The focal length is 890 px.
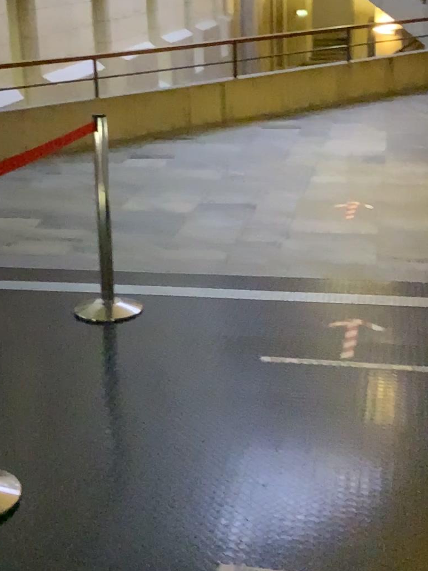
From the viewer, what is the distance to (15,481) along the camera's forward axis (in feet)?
9.50

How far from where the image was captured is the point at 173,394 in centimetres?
355

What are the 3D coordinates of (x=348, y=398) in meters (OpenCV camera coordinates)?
(0.52, 0.43, 3.49)

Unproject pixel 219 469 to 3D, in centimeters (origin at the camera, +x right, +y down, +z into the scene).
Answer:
(2, 59, 297)

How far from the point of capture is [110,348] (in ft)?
13.3

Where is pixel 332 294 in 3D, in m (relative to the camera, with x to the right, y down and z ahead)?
(0.62, 0.04, 4.73)

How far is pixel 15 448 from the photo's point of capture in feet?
10.2

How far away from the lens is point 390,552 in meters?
2.52

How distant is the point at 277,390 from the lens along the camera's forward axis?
3571 millimetres

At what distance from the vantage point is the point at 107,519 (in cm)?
271

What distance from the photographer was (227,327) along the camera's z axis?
4.29m

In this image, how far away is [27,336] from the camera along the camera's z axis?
4244mm
